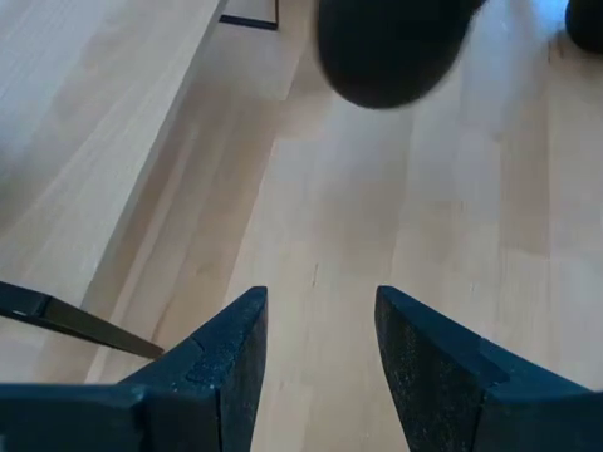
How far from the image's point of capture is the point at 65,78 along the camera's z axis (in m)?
0.273

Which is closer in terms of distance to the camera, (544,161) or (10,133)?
(10,133)

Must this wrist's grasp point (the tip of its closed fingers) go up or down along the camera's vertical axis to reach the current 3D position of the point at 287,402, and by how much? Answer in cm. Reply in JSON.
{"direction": "down", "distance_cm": 12.2}

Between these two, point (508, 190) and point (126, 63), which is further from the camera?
point (508, 190)

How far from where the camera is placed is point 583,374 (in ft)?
1.121

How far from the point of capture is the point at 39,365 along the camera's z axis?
1.082ft

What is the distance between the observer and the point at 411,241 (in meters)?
0.386

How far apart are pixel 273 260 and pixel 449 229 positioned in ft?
0.556

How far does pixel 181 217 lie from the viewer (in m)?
0.390

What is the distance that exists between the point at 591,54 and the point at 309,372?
1.595ft

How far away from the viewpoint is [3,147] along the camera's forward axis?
0.814 ft

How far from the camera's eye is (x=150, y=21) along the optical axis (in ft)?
0.971

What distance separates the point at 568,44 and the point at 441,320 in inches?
21.76

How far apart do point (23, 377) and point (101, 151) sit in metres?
0.219

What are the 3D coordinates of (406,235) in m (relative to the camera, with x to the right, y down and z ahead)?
(0.098, 0.009, 0.389)

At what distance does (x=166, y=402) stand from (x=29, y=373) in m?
0.375

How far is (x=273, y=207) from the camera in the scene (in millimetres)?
397

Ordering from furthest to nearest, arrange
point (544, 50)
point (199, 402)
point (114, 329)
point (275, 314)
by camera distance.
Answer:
point (544, 50) → point (275, 314) → point (114, 329) → point (199, 402)

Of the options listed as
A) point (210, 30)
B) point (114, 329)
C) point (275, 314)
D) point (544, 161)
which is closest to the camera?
point (114, 329)

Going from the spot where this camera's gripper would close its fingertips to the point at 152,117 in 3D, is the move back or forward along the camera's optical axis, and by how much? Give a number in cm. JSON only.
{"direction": "forward", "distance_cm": 15.1}

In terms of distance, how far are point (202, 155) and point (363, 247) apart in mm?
190

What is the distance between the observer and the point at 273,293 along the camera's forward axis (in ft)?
1.190

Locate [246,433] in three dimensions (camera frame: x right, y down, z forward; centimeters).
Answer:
(-1.1, 4.1, 7.8)

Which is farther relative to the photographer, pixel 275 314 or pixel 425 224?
pixel 425 224

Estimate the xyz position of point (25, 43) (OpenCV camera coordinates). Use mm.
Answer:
(-200, -133, 284)

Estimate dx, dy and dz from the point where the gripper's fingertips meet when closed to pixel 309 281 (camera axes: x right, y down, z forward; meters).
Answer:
(0.002, 0.030, 0.258)

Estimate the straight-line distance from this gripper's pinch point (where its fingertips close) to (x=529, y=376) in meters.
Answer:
0.056
